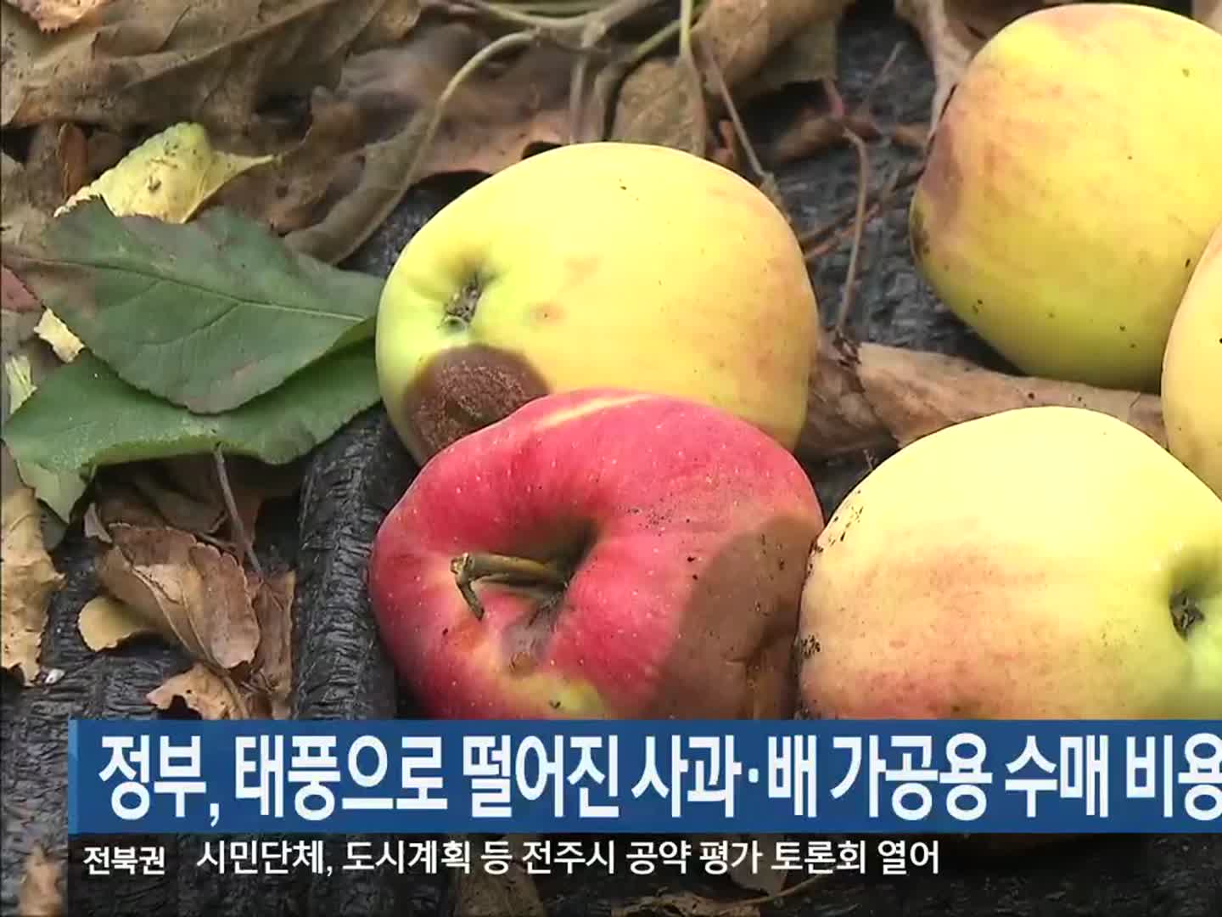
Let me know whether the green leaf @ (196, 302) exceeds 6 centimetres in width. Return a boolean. False
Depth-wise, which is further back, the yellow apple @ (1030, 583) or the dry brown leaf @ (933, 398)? The dry brown leaf.
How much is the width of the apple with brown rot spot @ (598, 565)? 7.5 centimetres.
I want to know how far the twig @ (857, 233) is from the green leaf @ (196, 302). 14.4 centimetres.
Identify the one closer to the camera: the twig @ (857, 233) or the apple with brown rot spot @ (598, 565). The apple with brown rot spot.
